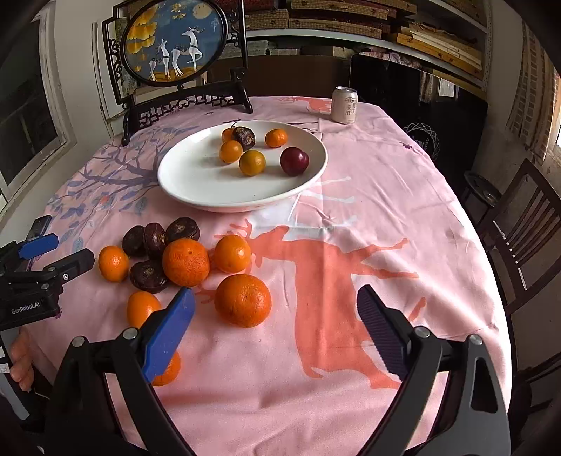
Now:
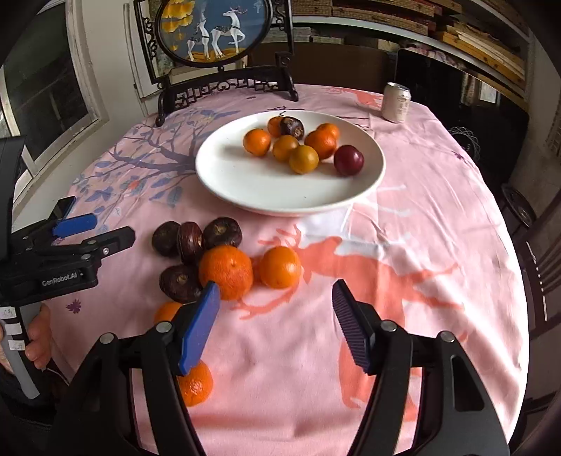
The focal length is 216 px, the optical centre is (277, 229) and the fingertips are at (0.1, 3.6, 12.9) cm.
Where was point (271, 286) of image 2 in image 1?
[226, 271]
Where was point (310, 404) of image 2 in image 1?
[273, 376]
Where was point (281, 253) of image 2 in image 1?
[231, 240]
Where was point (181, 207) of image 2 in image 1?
[147, 214]
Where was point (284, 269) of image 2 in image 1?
[234, 252]
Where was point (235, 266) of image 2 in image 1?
[191, 253]
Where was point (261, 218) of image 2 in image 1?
[216, 215]
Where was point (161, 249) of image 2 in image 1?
[130, 250]
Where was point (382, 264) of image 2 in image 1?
[328, 245]
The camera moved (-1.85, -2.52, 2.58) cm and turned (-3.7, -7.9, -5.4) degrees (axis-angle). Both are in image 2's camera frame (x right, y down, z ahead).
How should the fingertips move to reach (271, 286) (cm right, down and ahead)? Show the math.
In image 1: (226, 271)
Lens distortion: small
Corrected for the turn = (226, 271) rotated by (3.7, 7.9, 5.4) degrees = (254, 252)
Parallax in y = 252 - 286 = -34 px
Pixels from centre = 252 - 229 = 23 px
Depth = (focal length · move down - pixels from centre · move ahead) / parallax = (216 · (-2.52) - 23 · 2.58) / (-34) = (-544.32 - 59.34) / (-34) = -603.66 / (-34) = 17.8 cm
Right of the camera = (x - centre x) · depth / focal length = (271 - 277) · 17.8 / 216 = -0.5 cm
Down from the camera = (y - centre y) · depth / focal length = (286 - 229) · 17.8 / 216 = 4.7 cm
Offset = (right, down, depth) - fingertips = (-0.5, 4.7, 17.8) - (0.1, 3.6, 12.9) = (-0.6, 1.1, 4.9) cm
Between the fingers? no
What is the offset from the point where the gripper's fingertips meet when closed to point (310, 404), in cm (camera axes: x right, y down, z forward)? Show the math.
In image 1: (273, 376)
Lens distortion: too large to triangulate
Estimated depth ≈ 12.0 cm
Right of the camera ≈ 2.4 cm
Down from the camera ≈ 13.0 cm
Offset = (right, down, depth) - fingertips = (2.4, 13.0, 12.0) - (0.1, 3.6, 12.9) = (2.3, 9.4, -0.9) cm
Between the fingers? no
